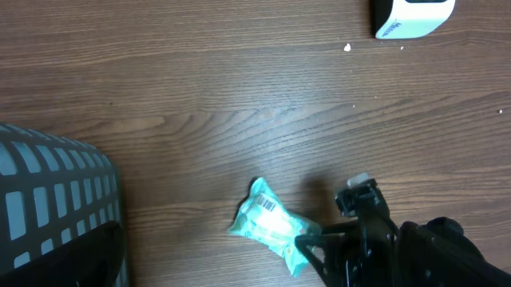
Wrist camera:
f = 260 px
(1) What's the lateral misalignment of the teal packet relative to the jaws?
Solution: Right 0.5 inches.
(2) how far is the teal packet in front of gripper along the direction its pointing
Solution: 7.7 inches.
